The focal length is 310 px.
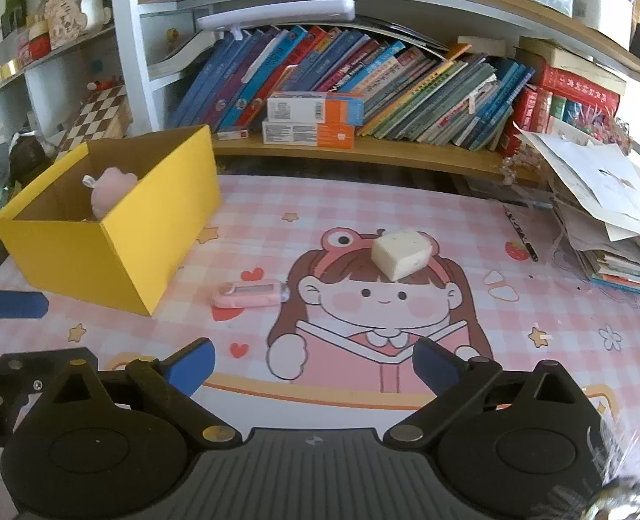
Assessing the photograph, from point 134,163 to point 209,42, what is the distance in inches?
8.67

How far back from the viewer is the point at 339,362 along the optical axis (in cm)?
25.4

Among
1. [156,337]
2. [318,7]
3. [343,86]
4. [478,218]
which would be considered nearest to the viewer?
[156,337]

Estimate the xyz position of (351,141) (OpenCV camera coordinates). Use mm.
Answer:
(49, -182, 463)

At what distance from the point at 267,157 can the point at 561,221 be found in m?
0.543

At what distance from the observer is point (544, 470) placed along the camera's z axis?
3.6 centimetres

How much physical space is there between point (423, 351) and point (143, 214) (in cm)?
25.7

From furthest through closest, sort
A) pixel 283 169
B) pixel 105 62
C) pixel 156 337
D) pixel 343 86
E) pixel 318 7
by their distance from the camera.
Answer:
pixel 105 62 → pixel 283 169 → pixel 343 86 → pixel 318 7 → pixel 156 337

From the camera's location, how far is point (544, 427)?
0.155 ft

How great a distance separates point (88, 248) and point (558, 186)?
0.581 m

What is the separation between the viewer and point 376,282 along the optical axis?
321mm

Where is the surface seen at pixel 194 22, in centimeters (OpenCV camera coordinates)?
(-27.8, -54.0, 53.0)

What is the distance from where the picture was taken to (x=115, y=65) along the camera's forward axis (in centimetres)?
61.6

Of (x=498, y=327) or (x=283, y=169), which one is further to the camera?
(x=283, y=169)

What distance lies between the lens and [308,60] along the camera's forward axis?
43.5cm

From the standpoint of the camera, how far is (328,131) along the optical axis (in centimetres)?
45.6

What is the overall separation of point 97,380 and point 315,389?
19.3 centimetres

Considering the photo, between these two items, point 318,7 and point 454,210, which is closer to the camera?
point 318,7

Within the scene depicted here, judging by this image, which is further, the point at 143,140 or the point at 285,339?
the point at 143,140

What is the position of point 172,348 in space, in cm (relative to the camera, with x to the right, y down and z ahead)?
(-13.2, 8.0, 25.8)

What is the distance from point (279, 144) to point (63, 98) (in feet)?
2.176

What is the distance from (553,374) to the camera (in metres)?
0.069

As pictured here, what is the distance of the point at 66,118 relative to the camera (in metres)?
0.582
